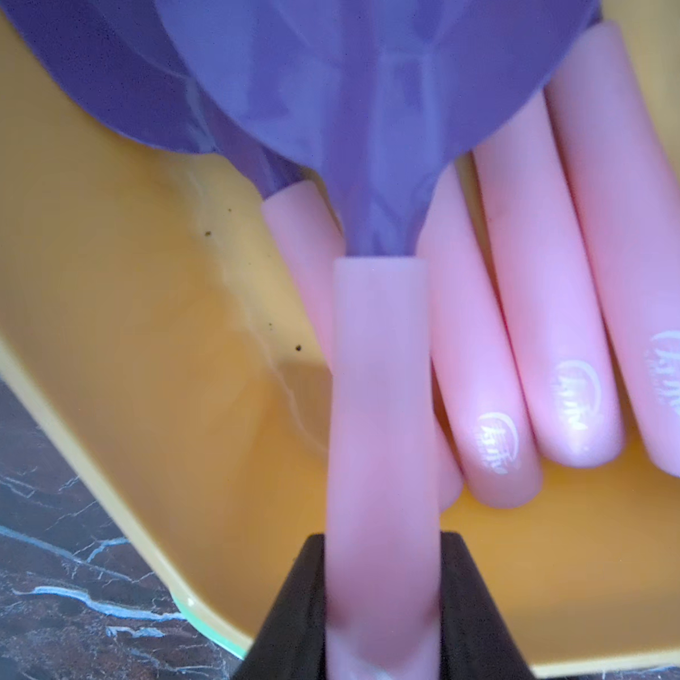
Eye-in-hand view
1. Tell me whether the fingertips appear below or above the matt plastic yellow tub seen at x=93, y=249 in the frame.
below
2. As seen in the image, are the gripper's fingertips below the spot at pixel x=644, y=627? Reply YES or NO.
NO
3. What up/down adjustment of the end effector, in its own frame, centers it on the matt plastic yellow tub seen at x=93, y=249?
up: 6.6 cm
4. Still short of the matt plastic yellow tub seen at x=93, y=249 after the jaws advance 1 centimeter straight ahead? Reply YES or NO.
YES
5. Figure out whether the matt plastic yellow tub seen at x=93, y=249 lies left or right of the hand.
left
